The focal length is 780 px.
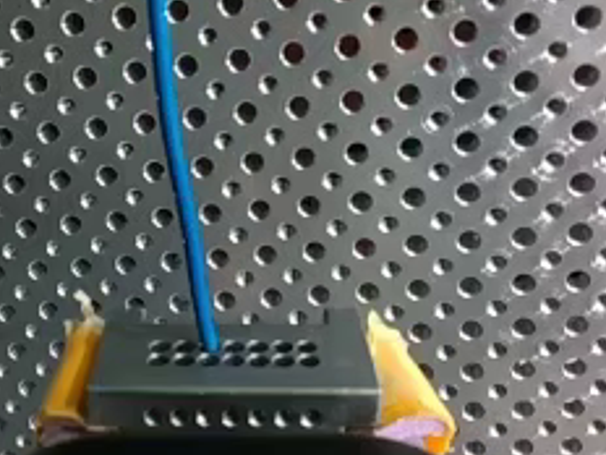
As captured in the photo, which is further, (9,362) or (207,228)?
(9,362)

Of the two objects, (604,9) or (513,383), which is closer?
(604,9)

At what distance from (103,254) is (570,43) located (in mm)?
196

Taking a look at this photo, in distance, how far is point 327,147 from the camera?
0.996 feet

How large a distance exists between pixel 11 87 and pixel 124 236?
7.4 cm

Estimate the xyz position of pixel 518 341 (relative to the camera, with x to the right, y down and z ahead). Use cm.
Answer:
(8.8, 4.7, 33.4)

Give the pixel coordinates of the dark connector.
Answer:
(228, 396)

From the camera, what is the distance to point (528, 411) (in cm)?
35.1

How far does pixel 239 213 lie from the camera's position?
12.44 inches

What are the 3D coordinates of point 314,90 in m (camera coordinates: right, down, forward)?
(0.004, -0.051, 0.295)

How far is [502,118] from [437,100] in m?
0.025

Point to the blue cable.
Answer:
[173,126]

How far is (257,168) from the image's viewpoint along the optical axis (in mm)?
311

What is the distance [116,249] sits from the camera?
325 mm

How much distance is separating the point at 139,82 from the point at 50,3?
43 mm

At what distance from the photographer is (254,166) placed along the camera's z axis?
0.311 metres

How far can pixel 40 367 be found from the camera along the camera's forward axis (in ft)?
1.162

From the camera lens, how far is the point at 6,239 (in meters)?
0.326

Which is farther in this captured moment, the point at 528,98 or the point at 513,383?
the point at 513,383
